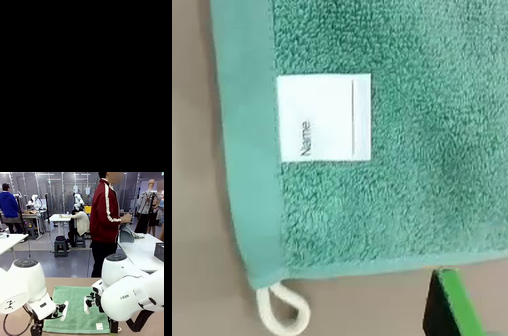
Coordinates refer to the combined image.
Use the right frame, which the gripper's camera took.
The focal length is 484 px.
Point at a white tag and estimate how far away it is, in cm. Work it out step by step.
Pixel: (326, 116)
Edge pixels: (278, 119), (369, 116)
Apparent size = √((369 − 278)² + (119 − 116)²) = 91 px
Actual size ≈ 3.1 cm
Distance from the camera = focal length × actual size / apparent size = 484 × 3.1 / 91 = 16.5 cm
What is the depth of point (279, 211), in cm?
17.7
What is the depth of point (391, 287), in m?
0.202
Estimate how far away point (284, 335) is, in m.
0.204
